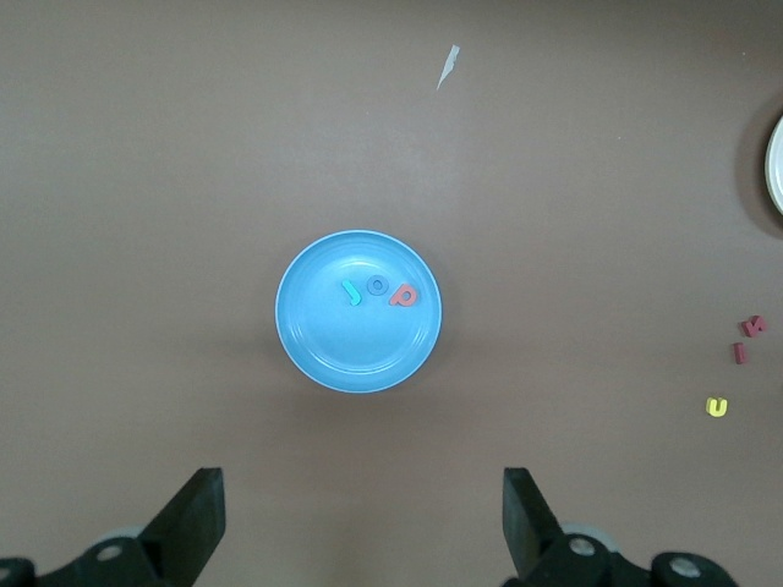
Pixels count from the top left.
### What's the actual width across the blue plate? Give it in cm. Number only.
19.8

### Estimate the camera's range to the blue plate. Give it in cm. Number only.
58.6

